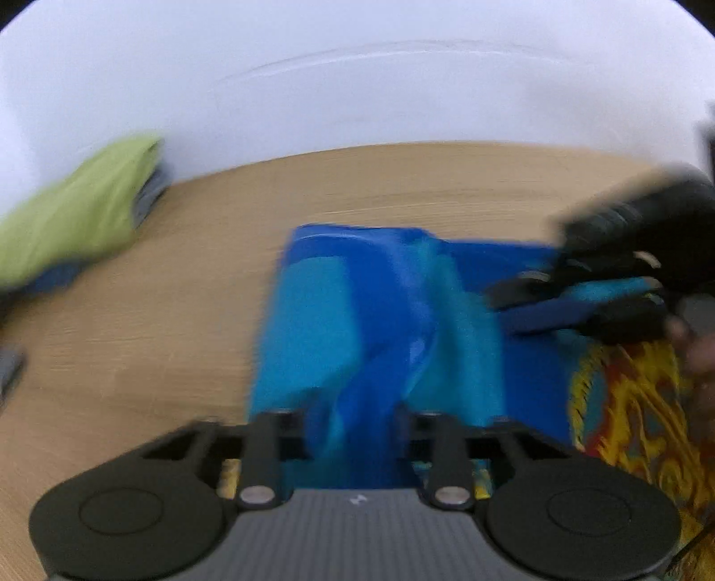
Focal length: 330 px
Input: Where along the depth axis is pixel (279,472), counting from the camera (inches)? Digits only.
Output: 3
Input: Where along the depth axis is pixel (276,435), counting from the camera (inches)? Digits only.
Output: 3
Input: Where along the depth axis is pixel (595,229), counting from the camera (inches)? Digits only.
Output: 6
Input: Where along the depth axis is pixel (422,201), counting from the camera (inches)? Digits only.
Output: 14
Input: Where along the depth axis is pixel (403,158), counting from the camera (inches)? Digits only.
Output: 17
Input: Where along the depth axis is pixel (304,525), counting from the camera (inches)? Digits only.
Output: 2
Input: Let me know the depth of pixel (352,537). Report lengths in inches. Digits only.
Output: 2
